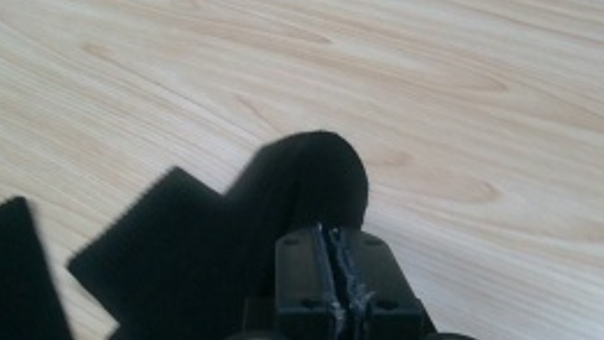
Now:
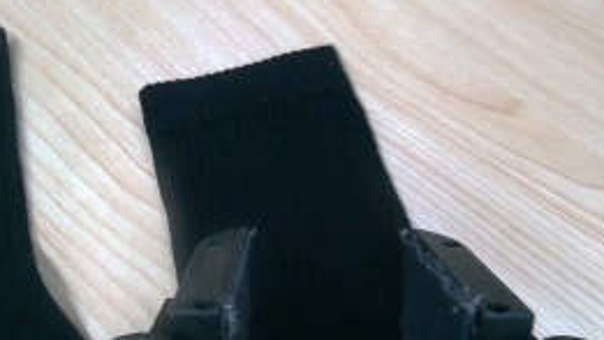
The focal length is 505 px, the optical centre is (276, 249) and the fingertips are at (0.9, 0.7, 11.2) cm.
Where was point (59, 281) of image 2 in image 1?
out of view
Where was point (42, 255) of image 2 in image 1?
out of view
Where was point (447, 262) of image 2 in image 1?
[359, 260]
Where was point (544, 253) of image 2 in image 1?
[449, 257]
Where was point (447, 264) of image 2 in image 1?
[358, 262]
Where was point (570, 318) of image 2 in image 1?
[477, 299]
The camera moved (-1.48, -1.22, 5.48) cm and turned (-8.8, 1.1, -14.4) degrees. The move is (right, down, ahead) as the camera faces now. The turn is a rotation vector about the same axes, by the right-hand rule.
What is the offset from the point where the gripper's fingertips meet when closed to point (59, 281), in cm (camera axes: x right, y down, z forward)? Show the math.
In image 1: out of view, so can't triangulate
Depth ≈ 15.5 cm
Right of the camera = (x − centre x) × depth / focal length = (59 − 276) × 15.5 / 505 = -6.7 cm
Down from the camera = (y − centre y) × depth / focal length = (281 − 249) × 15.5 / 505 = 1.0 cm
Offset = (right, down, depth) − fingertips = (-6.7, 1.0, 15.5) − (0.9, 0.7, 11.2) = (-7.6, 0.3, 4.3) cm
Between the fingers? no
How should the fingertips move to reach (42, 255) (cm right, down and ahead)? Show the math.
In image 1: out of view, so can't triangulate
Depth ≈ 15.9 cm
Right of the camera = (x − centre x) × depth / focal length = (42 − 276) × 15.9 / 505 = -7.4 cm
Down from the camera = (y − centre y) × depth / focal length = (255 − 249) × 15.9 / 505 = 0.2 cm
Offset = (right, down, depth) − fingertips = (-7.4, 0.2, 15.9) − (0.9, 0.7, 11.2) = (-8.3, -0.5, 4.7) cm
Between the fingers? no
